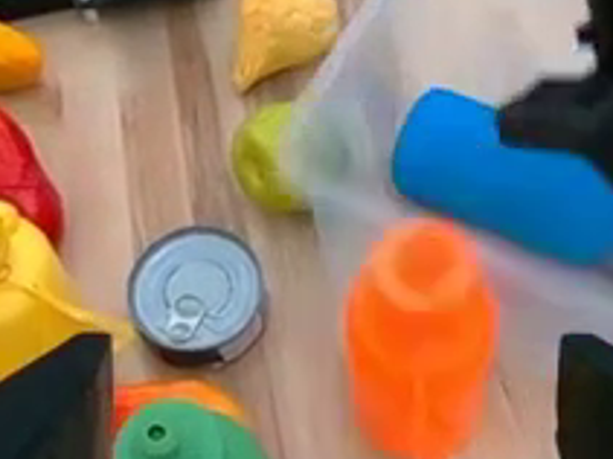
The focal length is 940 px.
Q: What is the distance between the camera and the spot at pixel (323, 201)? Give it in cm. No need to be exact.
A: 48 cm
Q: Which one is farther, camera-wise: the spot at pixel (274, 393) or the spot at pixel (82, 376)?
A: The spot at pixel (274, 393)
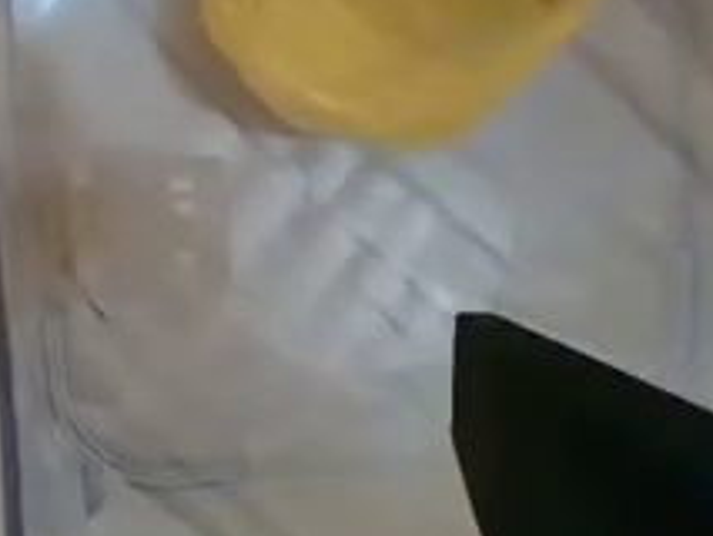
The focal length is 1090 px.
Q: What is the distance between the camera and the spot at pixel (674, 470)? Give it in cm. No need to be exact.
A: 8 cm
Q: Which one is farther, camera-wise: the spot at pixel (453, 92) or the spot at pixel (286, 453)?
A: The spot at pixel (286, 453)
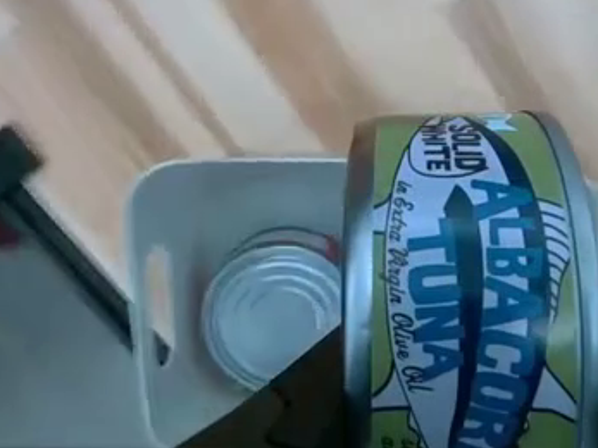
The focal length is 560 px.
Q: What is the distance between the camera and the spot at pixel (197, 402)? Give it in cm. No need to be exact.
A: 27 cm
Q: Which one is farther, camera-wise: the white plastic bin located at (180, 304) or the green-and-blue labelled tuna can located at (467, 336)?
A: The white plastic bin
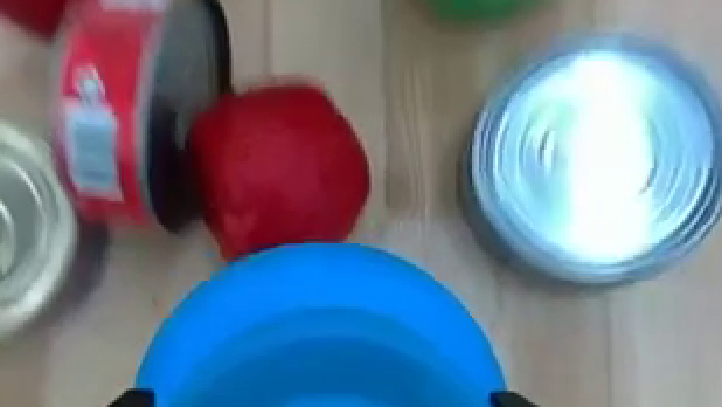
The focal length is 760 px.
Q: What is the distance between the camera and the red apple located at (276, 167)? Give it in cm. No need to be exact.
A: 24 cm
Q: Which one is farther, camera-wise: the silver can located at (599, 155) or the small red-labelled tin located at (113, 104)?
A: The silver can
